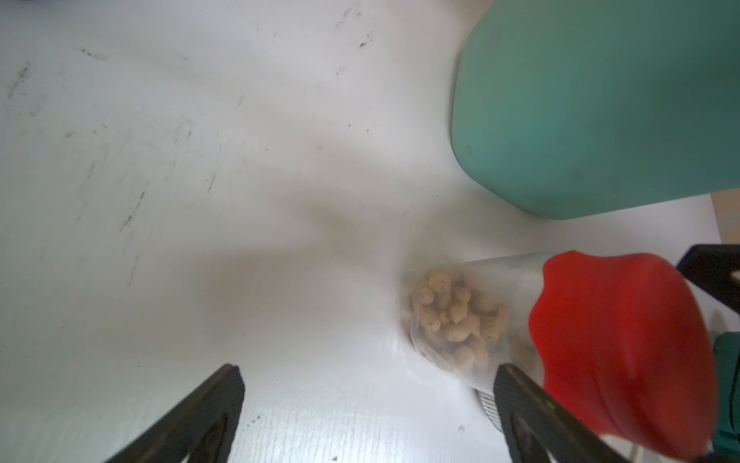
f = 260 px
Operator: Gripper pointing at the moldy peanuts seen at (455, 315) with under 21 millimetres of offset from its axis? True or false?
Robot: False.
Operator: Could you tell me the side and height adjustment to line the gripper up with the mint-green bin seen at (601, 100)?
Robot: Right by 132 millimetres; up by 84 millimetres.
Operator: Still short of the mint-green bin seen at (601, 100) after the jaws advance 50 millimetres straight ahead? True or false?
Robot: True.
Operator: How much more forward travel do the fingers need to be level with the moldy peanuts seen at (455, 315)?
Robot: 48 millimetres.
